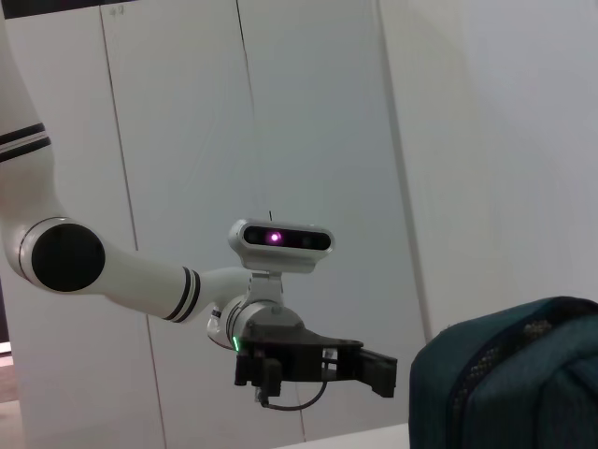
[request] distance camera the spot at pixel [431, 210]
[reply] Approximately 135.1cm.
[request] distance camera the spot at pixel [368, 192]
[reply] Approximately 153.1cm.
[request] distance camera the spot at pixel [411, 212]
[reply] Approximately 148.6cm.
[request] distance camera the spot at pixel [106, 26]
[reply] Approximately 159.1cm.
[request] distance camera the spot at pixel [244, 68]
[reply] Approximately 156.3cm.
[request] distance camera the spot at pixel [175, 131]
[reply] Approximately 156.7cm.
